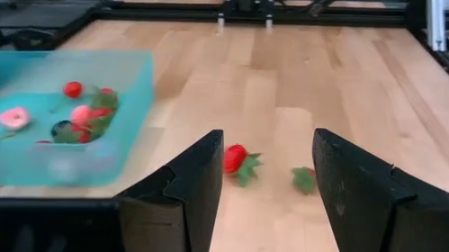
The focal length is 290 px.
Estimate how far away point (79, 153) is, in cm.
27.2
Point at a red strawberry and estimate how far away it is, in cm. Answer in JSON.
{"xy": [236, 159], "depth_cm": 29.8}
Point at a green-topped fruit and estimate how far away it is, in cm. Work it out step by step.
Position in the image: (304, 179)
Edges: (303, 166), (305, 194)
Span in the image = √((305 − 303)² + (194 − 166)²) = 28 px
Physical span ≈ 2.9 cm
Distance from the camera = focal length × physical span / span in the image = 290 × 2.9 / 28 = 30.0 cm
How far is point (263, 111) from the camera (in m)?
0.402
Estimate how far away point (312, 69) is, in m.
0.493
